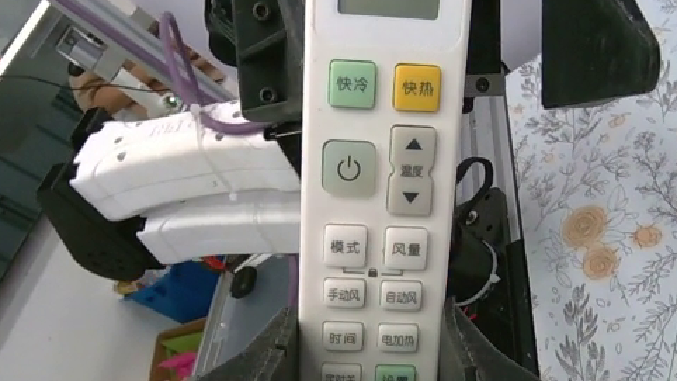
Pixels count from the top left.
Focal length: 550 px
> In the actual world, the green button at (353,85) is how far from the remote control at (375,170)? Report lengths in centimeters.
1.9 cm
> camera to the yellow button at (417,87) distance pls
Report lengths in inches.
4.8 in
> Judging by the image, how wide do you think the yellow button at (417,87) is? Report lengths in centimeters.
1.0 cm
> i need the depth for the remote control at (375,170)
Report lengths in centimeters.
12.4 cm
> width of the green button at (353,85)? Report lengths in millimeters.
10 mm
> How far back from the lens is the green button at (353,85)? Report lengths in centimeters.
12.0 cm
